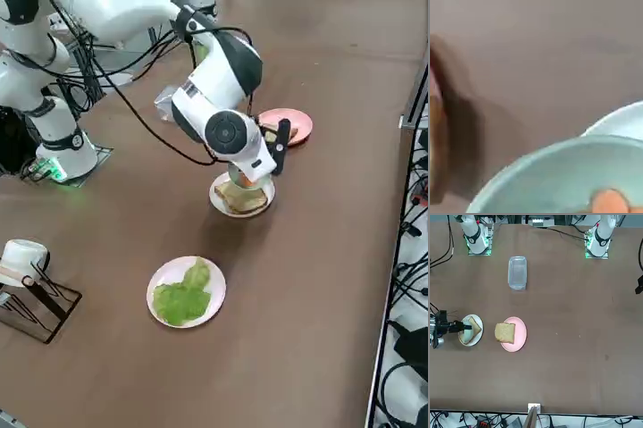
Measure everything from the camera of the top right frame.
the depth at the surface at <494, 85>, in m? about 0.333 m
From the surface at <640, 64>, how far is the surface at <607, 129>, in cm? about 4.3 cm
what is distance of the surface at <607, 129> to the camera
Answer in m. about 0.249 m
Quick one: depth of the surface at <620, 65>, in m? about 0.257 m
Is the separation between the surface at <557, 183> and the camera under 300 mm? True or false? true
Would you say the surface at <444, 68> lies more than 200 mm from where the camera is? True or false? true
